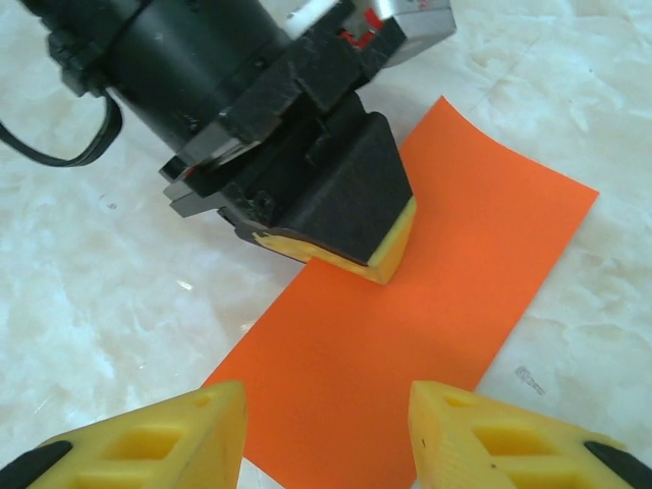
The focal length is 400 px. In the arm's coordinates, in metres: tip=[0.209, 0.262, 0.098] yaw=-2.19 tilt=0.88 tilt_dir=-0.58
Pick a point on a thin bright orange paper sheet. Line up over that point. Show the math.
Thin bright orange paper sheet: pixel (329, 364)
Where the gripper would land: (339, 414)
Gap right in the image ~ -0.003 m
Gap up in the image ~ 0.021 m
Image right, in the arm's axes = (cos(yaw), sin(yaw)) = (cos(-2.19), sin(-2.19)) = (-0.580, -0.814)
Image up, in the arm's axes = (-sin(yaw), cos(yaw)) = (0.814, -0.580)
Move = gap right * image right + gap up * image up = -0.003 * (-0.580, -0.814) + 0.021 * (0.814, -0.580) = (0.019, -0.010) m
Goal = tip + move = (0.209, 0.262) + (0.019, -0.010) = (0.228, 0.252) m
Distance to move = sqrt(0.019**2 + (-0.010)**2) = 0.021 m
Lined up before moving (within 0.02 m)? 0.021 >= 0.02, so no
